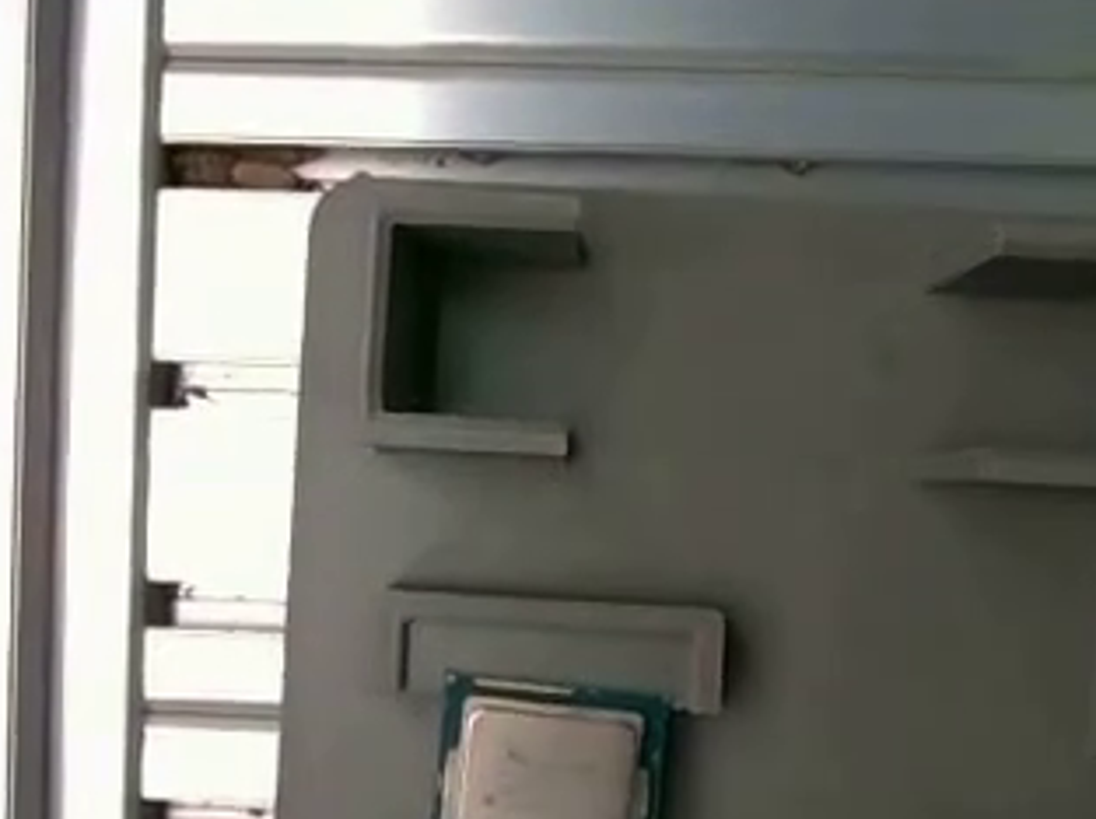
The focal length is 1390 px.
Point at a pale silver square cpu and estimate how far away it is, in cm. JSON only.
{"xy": [540, 813], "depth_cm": 23.0}
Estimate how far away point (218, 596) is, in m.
0.255
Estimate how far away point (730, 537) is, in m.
0.241
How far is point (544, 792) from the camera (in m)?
0.230
